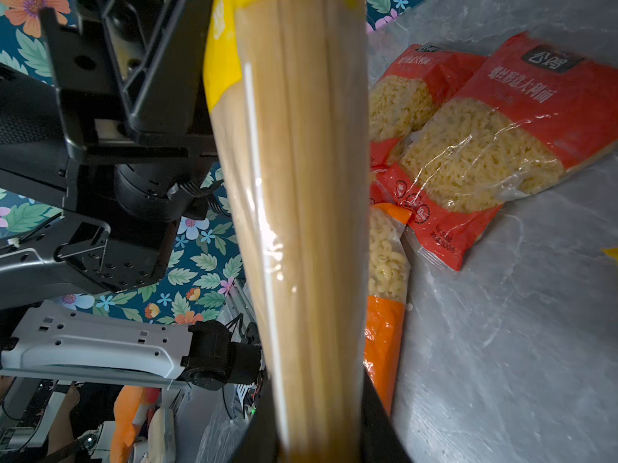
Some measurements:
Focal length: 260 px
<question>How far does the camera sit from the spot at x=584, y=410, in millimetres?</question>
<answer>about 175 mm</answer>
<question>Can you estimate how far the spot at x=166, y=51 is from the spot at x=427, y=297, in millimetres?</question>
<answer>about 303 mm</answer>
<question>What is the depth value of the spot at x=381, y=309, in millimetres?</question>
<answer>about 290 mm</answer>
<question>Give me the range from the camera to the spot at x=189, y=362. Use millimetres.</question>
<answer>about 398 mm</answer>
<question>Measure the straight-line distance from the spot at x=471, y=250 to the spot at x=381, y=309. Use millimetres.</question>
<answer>about 112 mm</answer>
